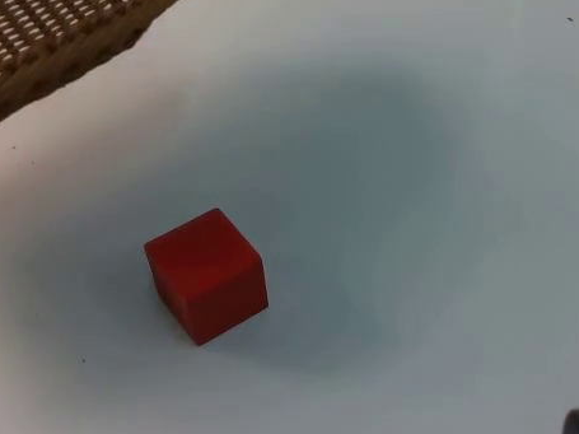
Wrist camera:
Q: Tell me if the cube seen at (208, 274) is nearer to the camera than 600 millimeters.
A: Yep
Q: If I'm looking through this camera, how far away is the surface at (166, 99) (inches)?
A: 23.6 inches
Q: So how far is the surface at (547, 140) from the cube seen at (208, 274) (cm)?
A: 27.8 centimeters
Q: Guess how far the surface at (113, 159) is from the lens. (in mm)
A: 556 millimeters
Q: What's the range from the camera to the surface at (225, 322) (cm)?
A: 44.8 centimeters
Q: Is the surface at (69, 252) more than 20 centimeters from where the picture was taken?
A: Yep
